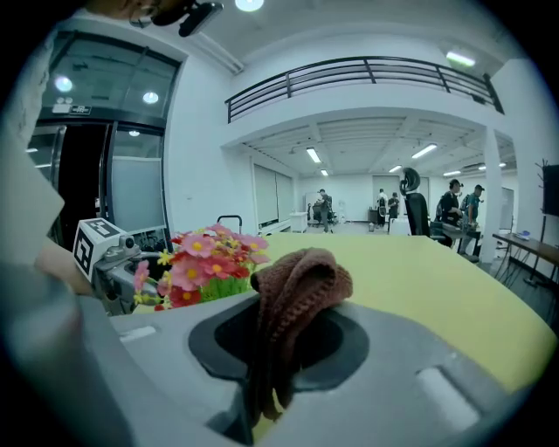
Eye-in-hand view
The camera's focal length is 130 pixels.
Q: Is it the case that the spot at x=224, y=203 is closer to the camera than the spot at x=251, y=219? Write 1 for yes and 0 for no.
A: 1
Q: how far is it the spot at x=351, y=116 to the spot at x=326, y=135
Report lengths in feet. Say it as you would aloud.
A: Four feet.
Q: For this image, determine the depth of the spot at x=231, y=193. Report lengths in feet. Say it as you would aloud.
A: Ten feet.
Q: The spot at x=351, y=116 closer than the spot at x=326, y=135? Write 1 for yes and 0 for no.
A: 1
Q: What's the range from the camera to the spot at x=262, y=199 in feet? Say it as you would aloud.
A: Fifteen feet.
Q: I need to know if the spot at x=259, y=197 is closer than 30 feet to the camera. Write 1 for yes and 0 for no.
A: 1
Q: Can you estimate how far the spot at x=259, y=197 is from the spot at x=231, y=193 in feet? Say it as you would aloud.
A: Four feet.
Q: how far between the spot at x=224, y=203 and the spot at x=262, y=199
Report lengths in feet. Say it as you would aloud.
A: Six feet.
